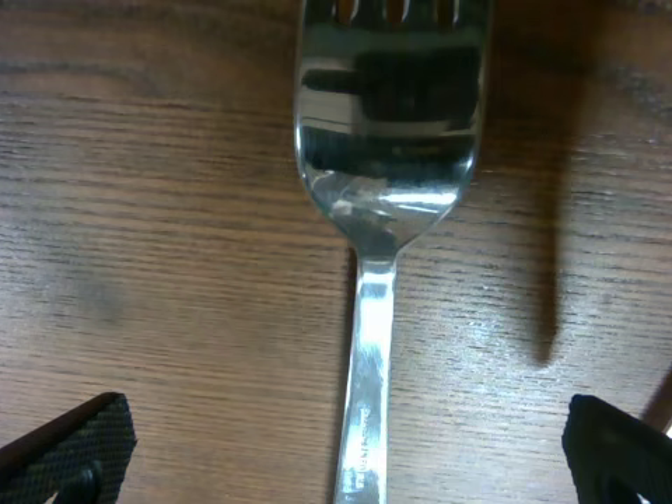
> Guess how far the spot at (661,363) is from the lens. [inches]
Approximately 4.0 in.
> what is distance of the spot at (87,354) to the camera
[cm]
Approximately 11.6 cm.
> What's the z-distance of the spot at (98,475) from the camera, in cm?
Approximately 8.4 cm.
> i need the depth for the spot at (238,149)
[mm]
Approximately 86 mm.
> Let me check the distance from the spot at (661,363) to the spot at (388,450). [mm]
Approximately 70 mm.
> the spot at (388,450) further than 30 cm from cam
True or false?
False.
